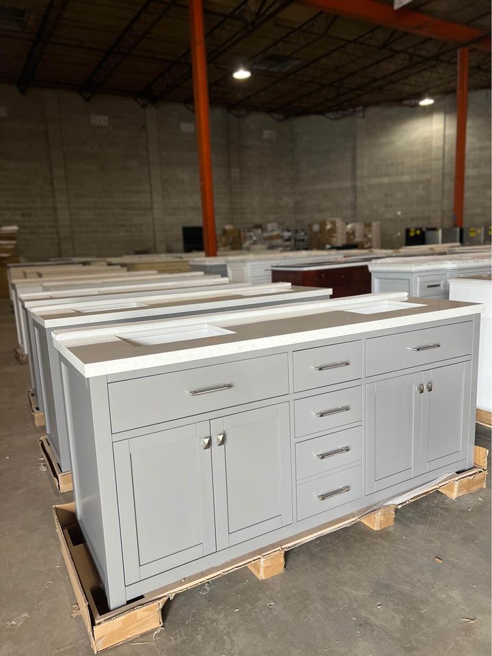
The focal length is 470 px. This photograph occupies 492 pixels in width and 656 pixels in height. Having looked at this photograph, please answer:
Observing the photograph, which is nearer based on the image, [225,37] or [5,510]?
[5,510]

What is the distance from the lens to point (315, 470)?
214 cm

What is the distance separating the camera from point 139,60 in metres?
12.5

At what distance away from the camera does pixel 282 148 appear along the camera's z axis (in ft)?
59.8

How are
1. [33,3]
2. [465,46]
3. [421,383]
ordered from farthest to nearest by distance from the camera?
[465,46]
[33,3]
[421,383]

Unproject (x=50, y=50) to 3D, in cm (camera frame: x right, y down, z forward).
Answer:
(-483, -684, 1160)

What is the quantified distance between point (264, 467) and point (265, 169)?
1724 centimetres

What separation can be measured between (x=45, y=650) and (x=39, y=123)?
49.3 ft

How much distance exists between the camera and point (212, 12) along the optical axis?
412 inches

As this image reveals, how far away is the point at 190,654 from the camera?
1.71 meters

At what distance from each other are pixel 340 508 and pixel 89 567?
1143 mm

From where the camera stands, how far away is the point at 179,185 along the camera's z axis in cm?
1609

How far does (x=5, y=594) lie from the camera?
2066 mm

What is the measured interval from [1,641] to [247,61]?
14.1 meters

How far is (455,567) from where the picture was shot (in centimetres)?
211

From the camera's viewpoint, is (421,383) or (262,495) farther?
(421,383)

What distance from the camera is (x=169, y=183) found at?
52.2ft

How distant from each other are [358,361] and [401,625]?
106 centimetres

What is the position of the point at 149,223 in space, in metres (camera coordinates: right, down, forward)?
(-3.22, -3.49, 15.63)

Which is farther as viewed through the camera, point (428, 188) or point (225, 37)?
point (428, 188)

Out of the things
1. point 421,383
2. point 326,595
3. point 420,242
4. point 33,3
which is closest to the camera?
point 326,595

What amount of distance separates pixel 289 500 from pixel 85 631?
3.12 ft

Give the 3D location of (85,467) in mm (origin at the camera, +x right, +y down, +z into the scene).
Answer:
(-673, 581, 1965)
